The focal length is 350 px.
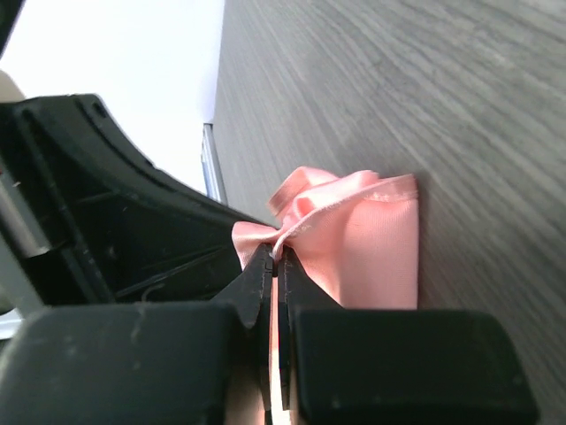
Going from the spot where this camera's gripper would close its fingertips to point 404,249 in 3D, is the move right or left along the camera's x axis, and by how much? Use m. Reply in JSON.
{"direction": "right", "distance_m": 0.045}

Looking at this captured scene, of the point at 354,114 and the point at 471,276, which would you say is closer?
the point at 471,276

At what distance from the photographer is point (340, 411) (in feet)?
0.096

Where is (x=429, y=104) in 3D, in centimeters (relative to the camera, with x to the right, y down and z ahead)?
(4.8, -3.5, 11.3)

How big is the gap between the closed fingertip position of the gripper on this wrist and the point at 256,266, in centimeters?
3.5

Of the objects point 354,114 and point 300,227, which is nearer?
point 300,227

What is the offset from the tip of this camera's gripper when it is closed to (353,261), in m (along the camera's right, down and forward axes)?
(0.028, 0.000, -0.020)

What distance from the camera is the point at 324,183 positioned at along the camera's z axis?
0.139 m

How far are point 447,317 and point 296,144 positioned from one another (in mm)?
196

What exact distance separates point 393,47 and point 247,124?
0.747ft

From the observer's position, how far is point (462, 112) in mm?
101

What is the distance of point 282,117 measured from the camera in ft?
0.805

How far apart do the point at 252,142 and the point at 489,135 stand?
9.83 inches

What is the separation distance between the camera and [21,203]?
112 mm

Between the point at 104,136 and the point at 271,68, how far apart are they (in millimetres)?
159

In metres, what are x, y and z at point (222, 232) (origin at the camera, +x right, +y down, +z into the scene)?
(-0.027, 0.009, 0.149)

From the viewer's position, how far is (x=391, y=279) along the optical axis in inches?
4.87

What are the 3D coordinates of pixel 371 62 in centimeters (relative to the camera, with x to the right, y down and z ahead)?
(3.6, -6.2, 14.3)

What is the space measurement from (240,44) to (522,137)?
330 mm

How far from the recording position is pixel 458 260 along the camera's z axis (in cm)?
10.4

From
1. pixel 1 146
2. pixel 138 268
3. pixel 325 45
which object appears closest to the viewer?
pixel 1 146

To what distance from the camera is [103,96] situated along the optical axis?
0.536m

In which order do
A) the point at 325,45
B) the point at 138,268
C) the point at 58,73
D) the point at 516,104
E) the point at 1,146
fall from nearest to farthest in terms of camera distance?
the point at 516,104, the point at 1,146, the point at 138,268, the point at 325,45, the point at 58,73

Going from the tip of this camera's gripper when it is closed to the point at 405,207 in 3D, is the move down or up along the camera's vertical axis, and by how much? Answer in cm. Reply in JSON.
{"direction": "up", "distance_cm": 2.0}

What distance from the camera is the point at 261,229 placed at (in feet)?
0.467

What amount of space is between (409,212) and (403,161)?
0.79 inches
